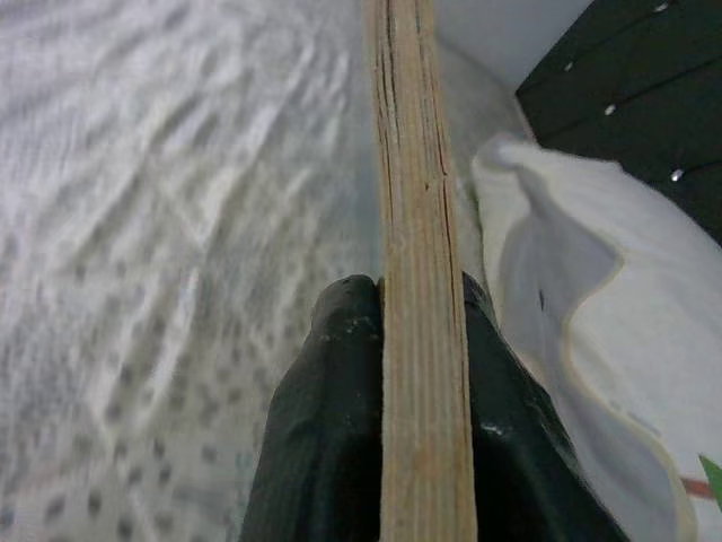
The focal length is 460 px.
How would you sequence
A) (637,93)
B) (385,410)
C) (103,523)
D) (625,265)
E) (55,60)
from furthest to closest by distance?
(637,93)
(625,265)
(55,60)
(103,523)
(385,410)

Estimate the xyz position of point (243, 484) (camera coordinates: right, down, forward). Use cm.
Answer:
(-6.2, 11.1, 23.6)

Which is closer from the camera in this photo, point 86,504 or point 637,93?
point 86,504

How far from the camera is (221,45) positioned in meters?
0.522

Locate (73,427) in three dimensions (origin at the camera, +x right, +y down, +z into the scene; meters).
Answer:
(-0.133, 0.072, 0.211)

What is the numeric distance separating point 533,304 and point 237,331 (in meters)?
0.281

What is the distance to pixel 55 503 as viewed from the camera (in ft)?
0.625

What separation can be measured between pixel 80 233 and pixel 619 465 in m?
0.368

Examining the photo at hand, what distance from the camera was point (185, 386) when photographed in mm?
251

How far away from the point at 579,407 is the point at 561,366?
3.9cm

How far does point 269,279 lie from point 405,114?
0.888 ft

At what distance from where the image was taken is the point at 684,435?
293 millimetres

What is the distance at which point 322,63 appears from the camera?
657mm

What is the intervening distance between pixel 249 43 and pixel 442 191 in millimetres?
582

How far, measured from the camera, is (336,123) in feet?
1.848

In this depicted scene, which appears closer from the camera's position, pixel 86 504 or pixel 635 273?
pixel 86 504

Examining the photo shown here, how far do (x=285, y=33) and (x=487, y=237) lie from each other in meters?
0.409

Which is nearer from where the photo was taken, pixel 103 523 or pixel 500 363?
pixel 500 363

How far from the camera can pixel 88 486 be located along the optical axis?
0.199 metres

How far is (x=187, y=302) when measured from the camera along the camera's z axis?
286 mm

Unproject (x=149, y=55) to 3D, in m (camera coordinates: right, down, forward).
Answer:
(-0.201, -0.201, 0.429)

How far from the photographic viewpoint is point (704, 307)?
373mm

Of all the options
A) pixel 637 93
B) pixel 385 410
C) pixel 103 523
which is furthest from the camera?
pixel 637 93
